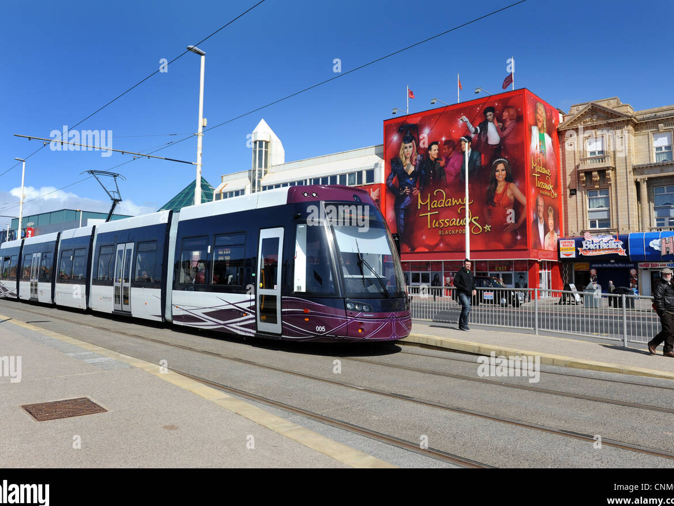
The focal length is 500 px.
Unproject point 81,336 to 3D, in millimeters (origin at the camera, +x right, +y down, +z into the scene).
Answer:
(-6429, 2089, 12552)

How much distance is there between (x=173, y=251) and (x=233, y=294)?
336 cm

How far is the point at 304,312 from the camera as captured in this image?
9774 mm

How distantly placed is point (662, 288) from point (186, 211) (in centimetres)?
1151

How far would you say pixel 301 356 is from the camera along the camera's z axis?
1003 cm

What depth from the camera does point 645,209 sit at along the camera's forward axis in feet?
112

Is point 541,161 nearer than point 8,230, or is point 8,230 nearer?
point 541,161

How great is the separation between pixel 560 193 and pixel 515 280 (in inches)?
336

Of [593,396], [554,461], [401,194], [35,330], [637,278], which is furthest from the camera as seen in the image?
[401,194]

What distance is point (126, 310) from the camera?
1584 cm

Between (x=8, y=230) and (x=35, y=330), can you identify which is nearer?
(x=35, y=330)

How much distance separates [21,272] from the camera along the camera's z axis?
25018 millimetres

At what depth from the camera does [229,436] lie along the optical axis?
15.1 feet

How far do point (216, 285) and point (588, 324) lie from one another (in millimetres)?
9199

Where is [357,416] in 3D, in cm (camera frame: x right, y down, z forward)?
(23, 189, 576)

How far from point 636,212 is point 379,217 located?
31169mm

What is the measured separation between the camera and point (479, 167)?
121ft

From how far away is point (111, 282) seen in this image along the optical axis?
16847mm

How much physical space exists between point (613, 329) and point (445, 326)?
4438 mm

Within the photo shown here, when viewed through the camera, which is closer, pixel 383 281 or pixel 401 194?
pixel 383 281

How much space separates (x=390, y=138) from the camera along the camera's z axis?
42.4 meters

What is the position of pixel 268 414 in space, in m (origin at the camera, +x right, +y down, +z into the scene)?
(-0.74, 1.75, 5.39)

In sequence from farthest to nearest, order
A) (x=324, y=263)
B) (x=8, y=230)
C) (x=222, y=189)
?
(x=8, y=230) > (x=222, y=189) > (x=324, y=263)
